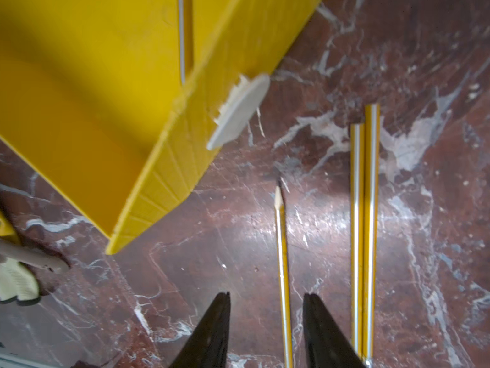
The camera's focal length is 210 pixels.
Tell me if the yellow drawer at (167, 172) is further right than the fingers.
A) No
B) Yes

A)

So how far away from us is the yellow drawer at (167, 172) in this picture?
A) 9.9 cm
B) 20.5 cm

A)

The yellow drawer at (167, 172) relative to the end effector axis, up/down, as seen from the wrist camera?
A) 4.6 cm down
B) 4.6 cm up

B)

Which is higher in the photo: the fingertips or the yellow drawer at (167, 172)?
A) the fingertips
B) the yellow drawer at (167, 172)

B)

